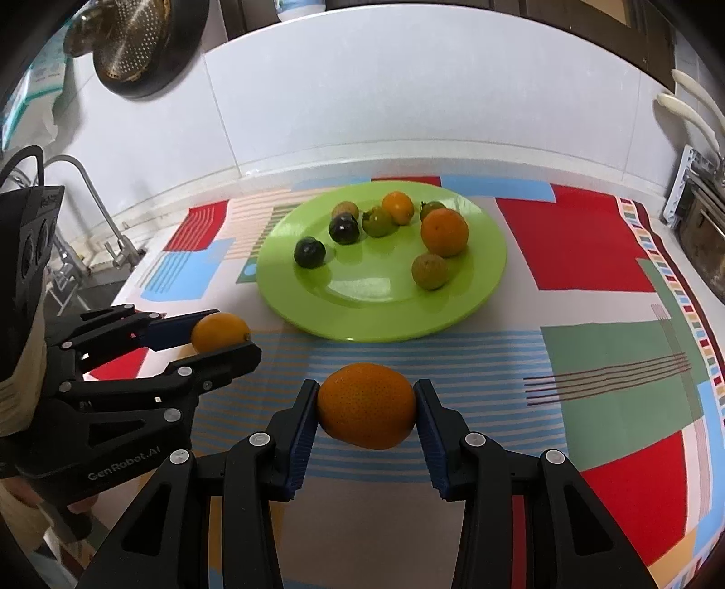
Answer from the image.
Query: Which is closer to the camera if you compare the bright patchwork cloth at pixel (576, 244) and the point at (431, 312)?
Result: point at (431, 312)
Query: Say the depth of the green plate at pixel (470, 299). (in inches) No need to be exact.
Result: 7
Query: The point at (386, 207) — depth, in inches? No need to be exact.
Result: 10
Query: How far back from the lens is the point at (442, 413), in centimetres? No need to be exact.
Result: 9
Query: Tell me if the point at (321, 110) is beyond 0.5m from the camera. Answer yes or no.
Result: No
